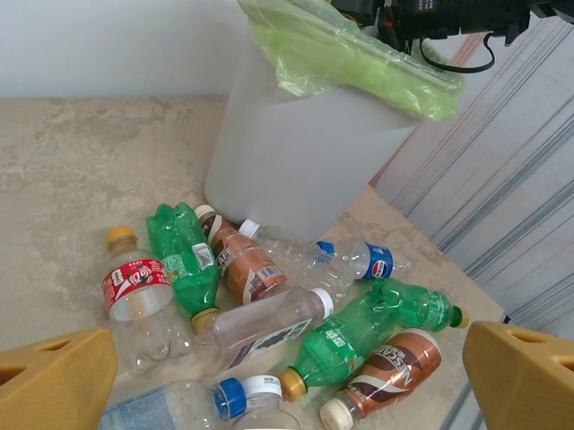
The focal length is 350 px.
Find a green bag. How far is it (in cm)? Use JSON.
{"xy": [359, 63], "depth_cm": 31.3}
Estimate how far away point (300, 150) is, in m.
0.399
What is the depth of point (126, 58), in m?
0.602
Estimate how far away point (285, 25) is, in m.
0.308
